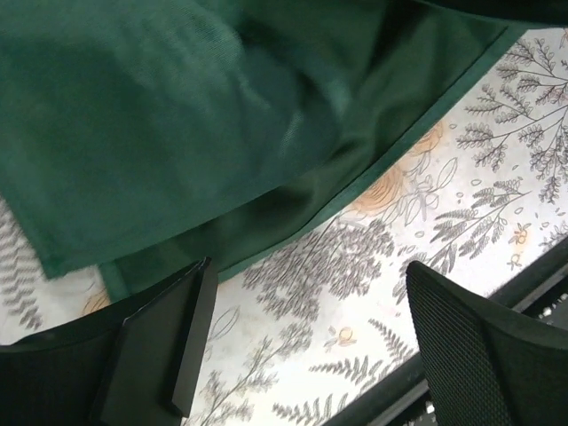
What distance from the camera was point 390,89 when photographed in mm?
194

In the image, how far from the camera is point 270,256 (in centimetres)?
20.3

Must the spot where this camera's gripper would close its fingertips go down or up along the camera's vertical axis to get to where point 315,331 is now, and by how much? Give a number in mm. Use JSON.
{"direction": "down", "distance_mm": 46}

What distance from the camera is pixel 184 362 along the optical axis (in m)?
0.116

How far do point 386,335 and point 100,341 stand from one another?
17.9 centimetres

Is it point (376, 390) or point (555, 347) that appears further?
point (376, 390)

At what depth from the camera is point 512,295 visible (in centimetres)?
23.3

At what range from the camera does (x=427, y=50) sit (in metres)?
0.189

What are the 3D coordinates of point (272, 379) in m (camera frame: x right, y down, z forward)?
(-0.006, 0.091, 0.209)

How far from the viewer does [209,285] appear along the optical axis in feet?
0.470

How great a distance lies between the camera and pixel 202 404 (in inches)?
8.01

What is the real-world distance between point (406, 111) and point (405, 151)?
0.068ft

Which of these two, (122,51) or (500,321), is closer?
(500,321)

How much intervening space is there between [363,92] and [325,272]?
3.81 inches

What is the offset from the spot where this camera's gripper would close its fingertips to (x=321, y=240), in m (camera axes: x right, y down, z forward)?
(0.011, -0.006, 0.058)

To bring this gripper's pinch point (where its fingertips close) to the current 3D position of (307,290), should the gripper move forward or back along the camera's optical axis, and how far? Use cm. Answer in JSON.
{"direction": "forward", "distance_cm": 5.9}

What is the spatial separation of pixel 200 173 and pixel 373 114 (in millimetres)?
93

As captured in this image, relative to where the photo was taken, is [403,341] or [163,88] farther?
[403,341]

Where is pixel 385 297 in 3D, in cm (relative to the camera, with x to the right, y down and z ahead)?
(5.9, 4.9, 21.6)

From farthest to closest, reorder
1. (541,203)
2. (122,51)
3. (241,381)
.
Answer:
(541,203) > (241,381) > (122,51)

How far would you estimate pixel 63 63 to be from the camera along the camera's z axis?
17.6 cm

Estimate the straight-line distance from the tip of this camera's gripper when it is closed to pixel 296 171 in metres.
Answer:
0.060

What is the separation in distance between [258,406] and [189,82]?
0.173 meters

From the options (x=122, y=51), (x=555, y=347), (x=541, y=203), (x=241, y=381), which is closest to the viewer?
(x=555, y=347)

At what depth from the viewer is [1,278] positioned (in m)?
0.182

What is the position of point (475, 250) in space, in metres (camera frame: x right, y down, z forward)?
(0.117, 0.023, 0.224)

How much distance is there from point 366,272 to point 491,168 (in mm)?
100
